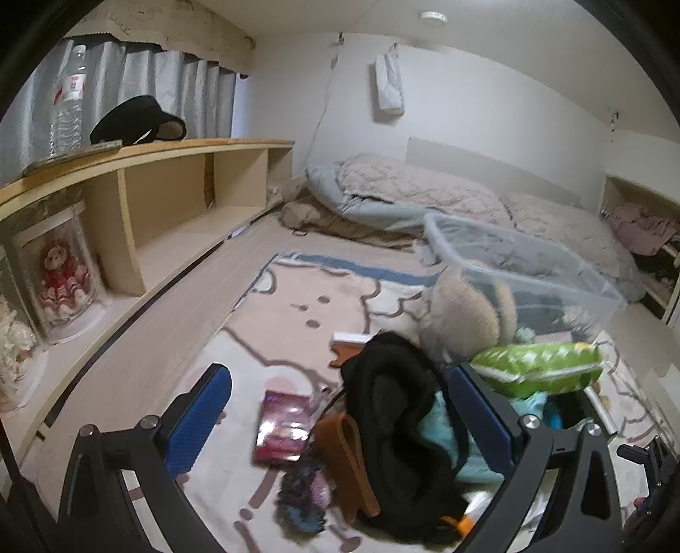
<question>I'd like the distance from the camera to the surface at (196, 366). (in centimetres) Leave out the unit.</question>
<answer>29.2</answer>
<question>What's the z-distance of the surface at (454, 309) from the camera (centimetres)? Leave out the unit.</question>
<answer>34.1</answer>
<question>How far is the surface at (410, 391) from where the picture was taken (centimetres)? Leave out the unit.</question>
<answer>24.3</answer>
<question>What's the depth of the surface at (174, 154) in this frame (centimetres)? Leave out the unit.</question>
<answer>40.6</answer>
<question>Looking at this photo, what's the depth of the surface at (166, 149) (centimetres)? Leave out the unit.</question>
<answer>37.6</answer>
